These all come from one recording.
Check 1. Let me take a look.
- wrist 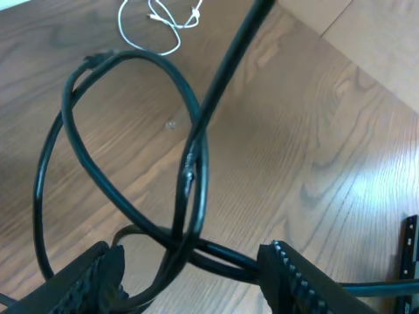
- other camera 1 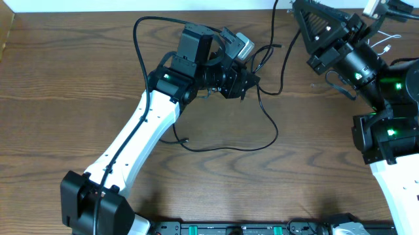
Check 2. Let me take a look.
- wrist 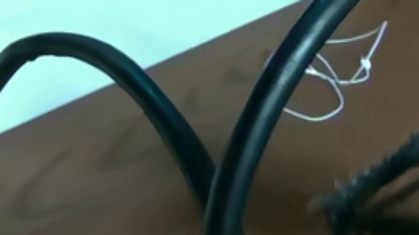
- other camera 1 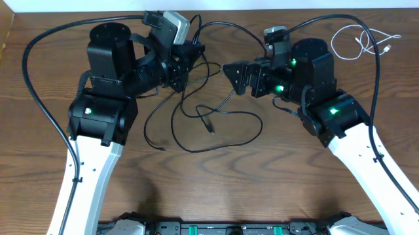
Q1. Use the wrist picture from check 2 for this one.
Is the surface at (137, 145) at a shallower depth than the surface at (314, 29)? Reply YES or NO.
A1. NO.

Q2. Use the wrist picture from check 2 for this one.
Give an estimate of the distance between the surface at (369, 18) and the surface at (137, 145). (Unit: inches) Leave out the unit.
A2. 19.5

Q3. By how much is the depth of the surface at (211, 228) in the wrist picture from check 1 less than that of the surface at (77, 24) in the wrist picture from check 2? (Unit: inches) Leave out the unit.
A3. 8.6

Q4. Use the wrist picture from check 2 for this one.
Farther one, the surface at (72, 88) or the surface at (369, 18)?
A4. surface at (369, 18)

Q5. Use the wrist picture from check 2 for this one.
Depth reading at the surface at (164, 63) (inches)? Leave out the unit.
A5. 29.0

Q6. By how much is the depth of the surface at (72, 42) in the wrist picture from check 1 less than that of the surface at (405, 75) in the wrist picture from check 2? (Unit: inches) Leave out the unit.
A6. 14.6

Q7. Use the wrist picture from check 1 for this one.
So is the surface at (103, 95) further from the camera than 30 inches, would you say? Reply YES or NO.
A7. NO.

